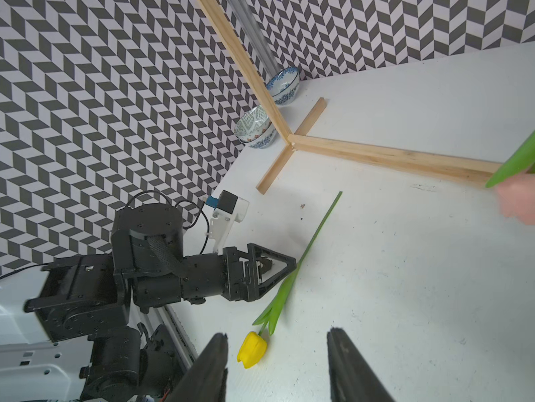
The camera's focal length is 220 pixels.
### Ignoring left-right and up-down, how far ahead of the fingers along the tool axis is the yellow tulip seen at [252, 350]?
The yellow tulip seen at [252, 350] is 137 millimetres ahead.

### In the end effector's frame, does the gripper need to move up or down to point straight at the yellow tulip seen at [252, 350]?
To aim directly at the yellow tulip seen at [252, 350], the end effector must shift, in its own frame, down.

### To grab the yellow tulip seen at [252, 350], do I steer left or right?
Left, that's it.

